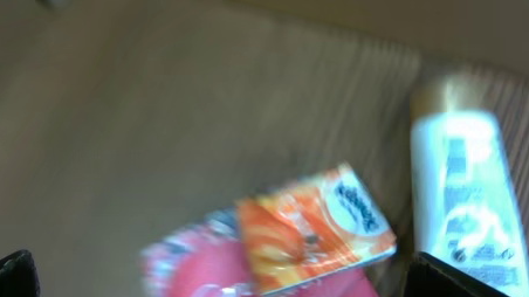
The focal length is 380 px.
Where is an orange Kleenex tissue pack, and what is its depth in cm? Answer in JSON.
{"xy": [317, 233], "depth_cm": 20.0}
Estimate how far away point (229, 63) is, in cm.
33.9
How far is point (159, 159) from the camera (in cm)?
32.6
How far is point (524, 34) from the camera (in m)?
0.241
